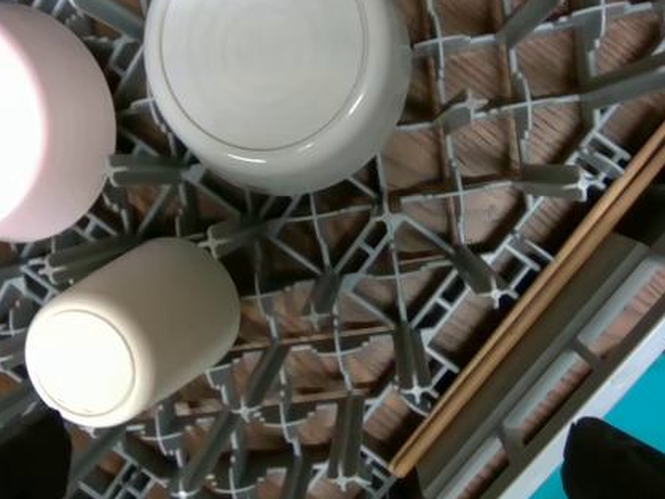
Compute the depth of the point at (x=493, y=466) in camera coordinates. (Unit: m)
Answer:
0.247 m
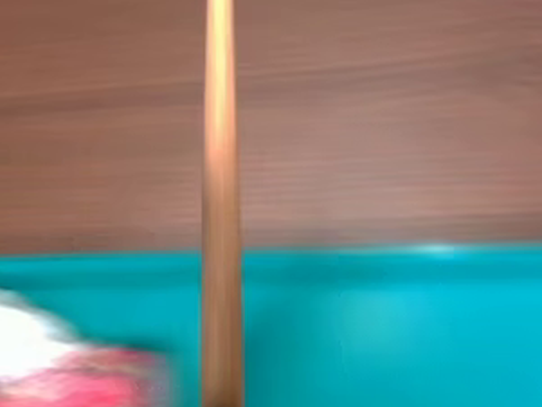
Compute the depth of the point at (x=451, y=227) in camera coordinates. (Unit: m)
Answer:
0.277 m
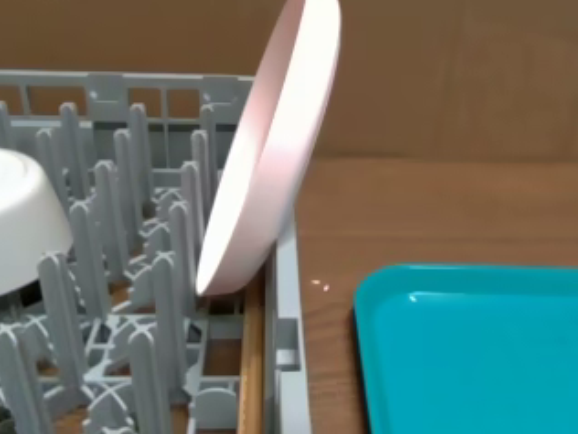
Compute the depth of the point at (x=284, y=286) in camera coordinates. (Unit: m)
Answer:
0.244 m
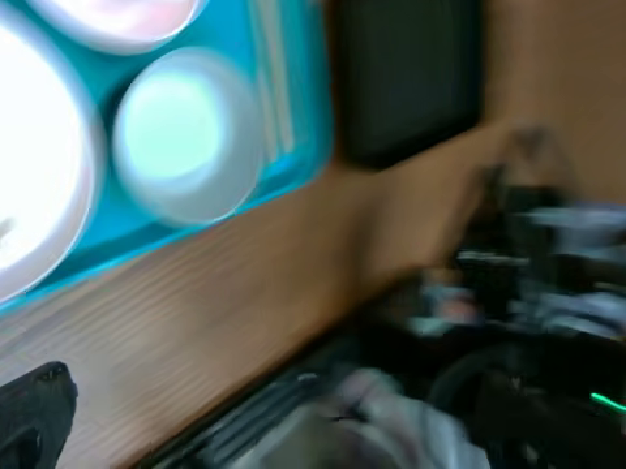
Compute the depth of the point at (x=227, y=430) in camera coordinates. (Unit: m)
Answer:
0.400 m
